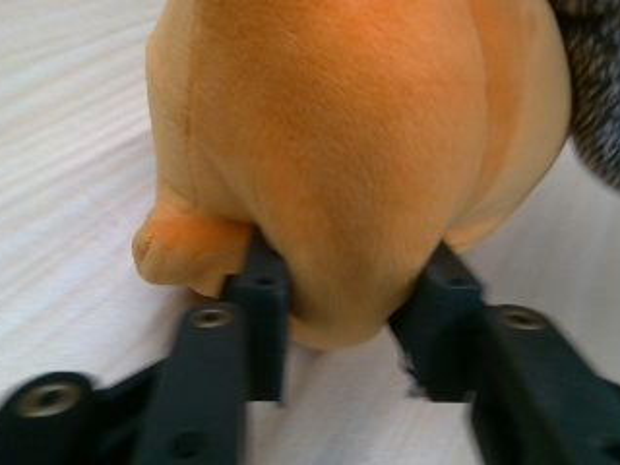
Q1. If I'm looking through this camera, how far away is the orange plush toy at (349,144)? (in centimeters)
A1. Roughly 7.1 cm

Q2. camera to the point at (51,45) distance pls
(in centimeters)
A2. Roughly 19.8 cm

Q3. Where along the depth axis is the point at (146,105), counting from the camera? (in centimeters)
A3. Roughly 19.1 cm

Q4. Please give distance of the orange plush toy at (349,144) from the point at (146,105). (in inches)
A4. Roughly 6.0 in

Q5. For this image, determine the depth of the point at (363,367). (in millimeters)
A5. Roughly 144 mm

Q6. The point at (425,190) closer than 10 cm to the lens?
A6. Yes

